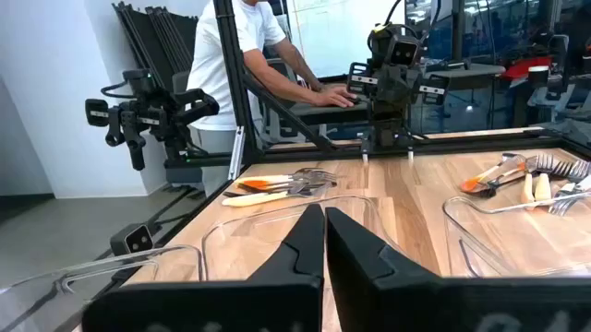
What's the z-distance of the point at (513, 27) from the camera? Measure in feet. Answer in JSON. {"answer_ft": 9.8}
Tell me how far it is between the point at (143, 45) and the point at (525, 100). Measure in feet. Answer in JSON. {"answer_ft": 10.7}
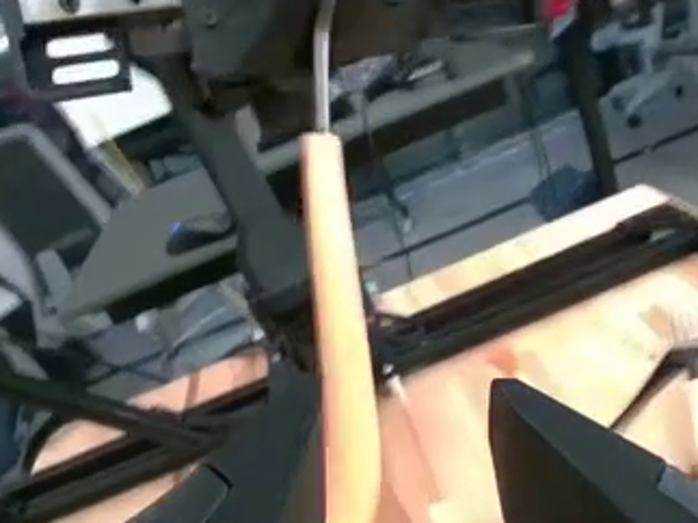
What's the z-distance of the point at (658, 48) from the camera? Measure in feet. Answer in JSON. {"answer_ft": 10.9}
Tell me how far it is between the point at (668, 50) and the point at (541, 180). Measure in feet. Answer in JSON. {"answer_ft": 3.2}
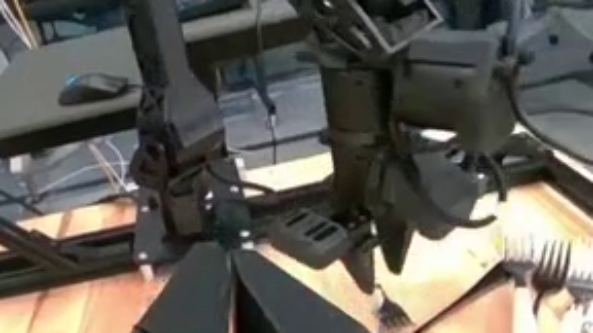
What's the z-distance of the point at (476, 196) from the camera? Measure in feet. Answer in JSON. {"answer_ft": 1.6}
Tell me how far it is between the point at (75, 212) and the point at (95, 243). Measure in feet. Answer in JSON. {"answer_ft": 0.4}
